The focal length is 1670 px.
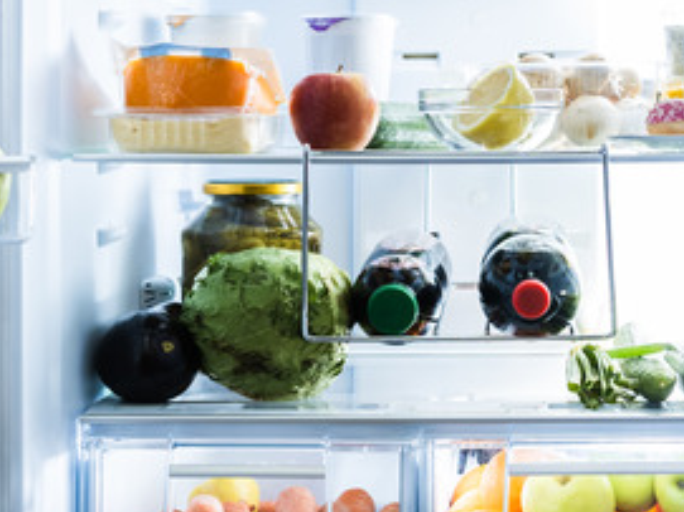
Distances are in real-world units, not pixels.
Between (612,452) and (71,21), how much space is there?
82cm

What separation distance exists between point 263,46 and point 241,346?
488 millimetres

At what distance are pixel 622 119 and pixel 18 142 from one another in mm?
708

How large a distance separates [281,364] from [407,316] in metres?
0.18

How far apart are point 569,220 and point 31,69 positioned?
2.18 feet

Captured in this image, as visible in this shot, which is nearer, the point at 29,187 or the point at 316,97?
the point at 29,187

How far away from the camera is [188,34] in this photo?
83.3 inches

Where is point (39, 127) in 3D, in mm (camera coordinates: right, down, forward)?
(-335, -142, 1902)

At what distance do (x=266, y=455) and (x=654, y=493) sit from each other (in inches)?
18.5

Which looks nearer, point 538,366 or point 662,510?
point 662,510

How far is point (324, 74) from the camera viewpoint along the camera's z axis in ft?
6.62

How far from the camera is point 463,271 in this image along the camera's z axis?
2.24m

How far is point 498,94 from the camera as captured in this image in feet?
6.48

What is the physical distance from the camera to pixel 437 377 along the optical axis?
7.71ft

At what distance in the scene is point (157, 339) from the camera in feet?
6.80

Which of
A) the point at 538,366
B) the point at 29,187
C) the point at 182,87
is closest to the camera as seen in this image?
the point at 29,187

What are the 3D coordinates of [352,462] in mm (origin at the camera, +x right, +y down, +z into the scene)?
(12, 250, 2020)

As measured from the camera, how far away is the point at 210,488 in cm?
203

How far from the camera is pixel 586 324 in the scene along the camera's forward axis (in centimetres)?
204

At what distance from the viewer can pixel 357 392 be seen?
234 centimetres

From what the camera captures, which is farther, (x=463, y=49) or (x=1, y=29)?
(x=463, y=49)

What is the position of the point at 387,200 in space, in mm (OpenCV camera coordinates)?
(64, -77, 2344)

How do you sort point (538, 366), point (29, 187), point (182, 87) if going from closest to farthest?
point (29, 187)
point (182, 87)
point (538, 366)
